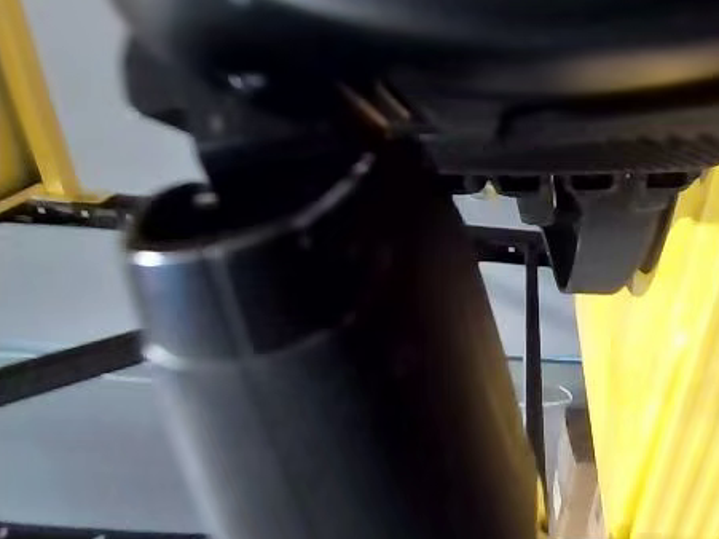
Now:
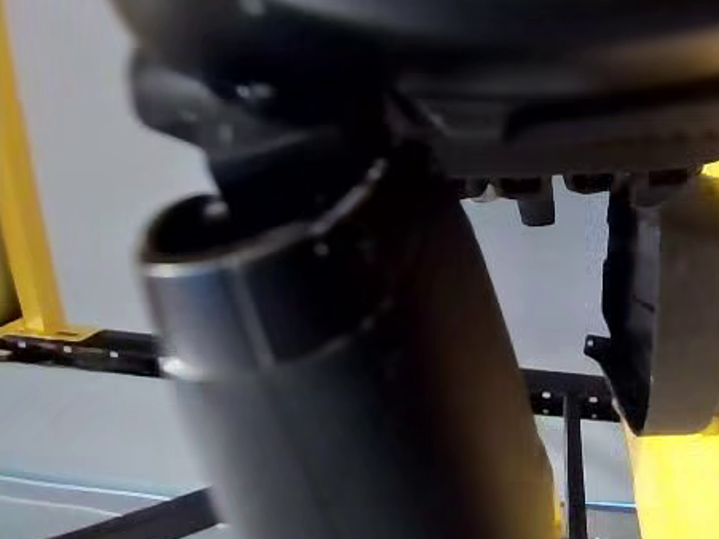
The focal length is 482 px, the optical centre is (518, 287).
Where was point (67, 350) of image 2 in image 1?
[84, 214]
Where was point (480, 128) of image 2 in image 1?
on the gripper
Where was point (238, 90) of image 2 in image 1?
on the gripper
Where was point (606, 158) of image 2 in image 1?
on the gripper
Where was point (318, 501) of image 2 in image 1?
on the gripper
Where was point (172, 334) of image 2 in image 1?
on the gripper
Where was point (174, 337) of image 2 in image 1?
on the gripper
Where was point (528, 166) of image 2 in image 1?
on the gripper
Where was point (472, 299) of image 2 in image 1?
on the gripper
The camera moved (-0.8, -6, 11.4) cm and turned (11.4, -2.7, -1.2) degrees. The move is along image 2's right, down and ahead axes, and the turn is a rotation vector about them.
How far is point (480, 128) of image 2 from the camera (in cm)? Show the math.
Match in image 1: it moves with the camera, so can't triangulate
Depth by eye ≈ 6.2 cm
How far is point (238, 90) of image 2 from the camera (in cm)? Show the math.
Match in image 1: it moves with the camera, so can't triangulate
Depth by eye ≈ 5.4 cm
